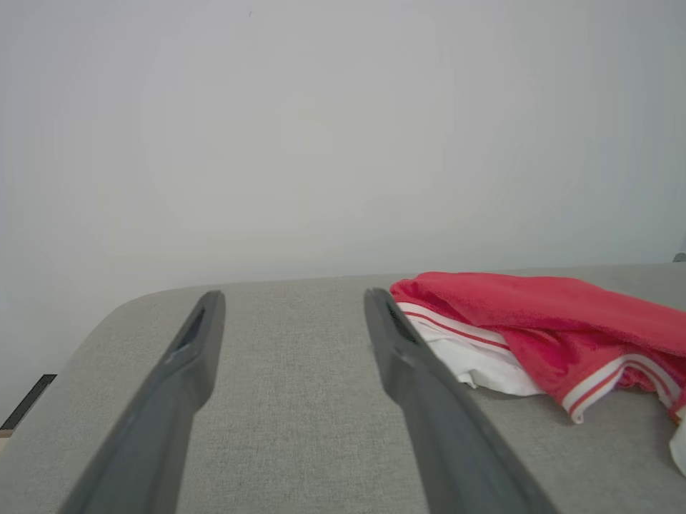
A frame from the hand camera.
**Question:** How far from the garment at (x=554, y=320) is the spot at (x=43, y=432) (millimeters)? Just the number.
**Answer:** 458

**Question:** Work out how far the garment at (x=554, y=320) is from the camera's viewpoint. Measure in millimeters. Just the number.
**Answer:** 303

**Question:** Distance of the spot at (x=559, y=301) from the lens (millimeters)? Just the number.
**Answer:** 317

